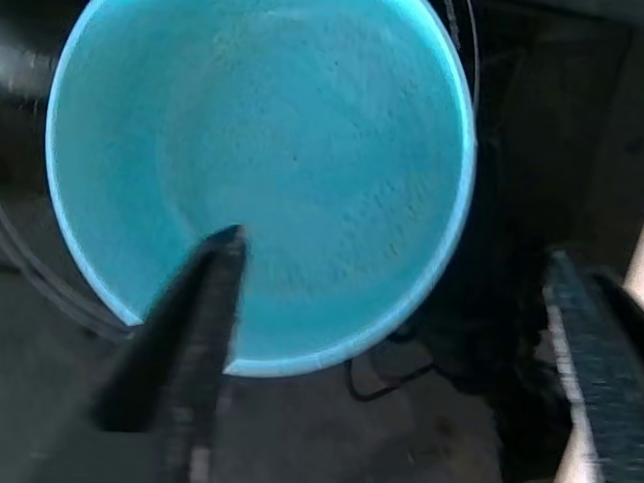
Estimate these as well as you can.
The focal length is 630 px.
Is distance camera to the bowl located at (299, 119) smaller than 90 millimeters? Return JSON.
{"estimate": false}
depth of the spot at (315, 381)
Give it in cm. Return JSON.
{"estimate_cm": 22}
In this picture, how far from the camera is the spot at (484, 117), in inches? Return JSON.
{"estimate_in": 8}
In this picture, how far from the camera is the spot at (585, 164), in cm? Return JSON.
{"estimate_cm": 20}
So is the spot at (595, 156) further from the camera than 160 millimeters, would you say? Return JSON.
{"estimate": true}
